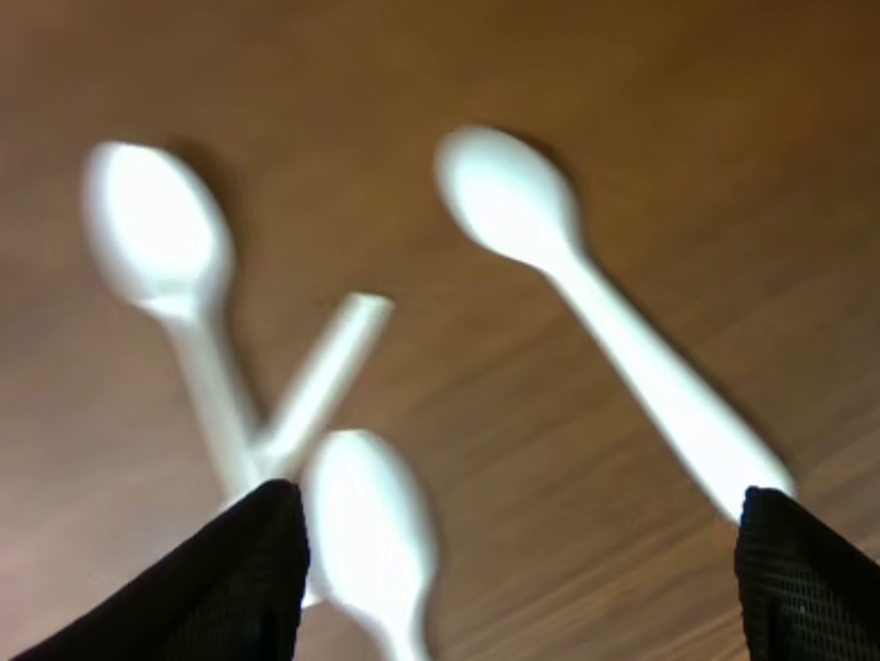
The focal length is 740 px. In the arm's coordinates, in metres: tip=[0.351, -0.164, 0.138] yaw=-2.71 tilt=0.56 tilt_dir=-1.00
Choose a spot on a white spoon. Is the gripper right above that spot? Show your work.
White spoon: pixel (504, 190)
Where the gripper would land: (562, 412)
Error right in the image ≈ -0.019 m
Error up in the image ≈ 0.075 m
Image right, in the arm's axes = (cos(yaw), sin(yaw)) = (cos(-2.71), sin(-2.71)) = (-0.908, -0.418)
Image up, in the arm's axes = (-sin(yaw), cos(yaw)) = (0.418, -0.908)
Move = error right × image right + error up × image up = -0.019 × (-0.908, -0.418) + 0.075 × (0.418, -0.908) = (0.049, -0.060) m
Goal = tip + move = (0.351, -0.164) + (0.049, -0.060) = (0.400, -0.224) m
Length of the move = √(0.049² + (-0.060)²) = 0.077 m
Lined up (within 0.02 m)? 0.077 ≥ 0.02, so no
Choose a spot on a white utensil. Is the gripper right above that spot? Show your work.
White utensil: pixel (372, 536)
Where the gripper would land: (562, 412)
Error right in the image ≈ -0.063 m
Error up in the image ≈ -0.041 m
Image right, in the arm's axes = (cos(yaw), sin(yaw)) = (cos(-2.71), sin(-2.71)) = (-0.908, -0.418)
Image up, in the arm's axes = (-sin(yaw), cos(yaw)) = (0.418, -0.908)
Move = error right × image right + error up × image up = -0.063 × (-0.908, -0.418) + (-0.041) × (0.418, -0.908) = (0.040, 0.064) m
Goal = tip + move = (0.351, -0.164) + (0.040, 0.064) = (0.391, -0.100) m
Length of the move = √(0.040² + 0.064²) = 0.075 m
Lined up (within 0.02 m)? 0.075 ≥ 0.02, so no
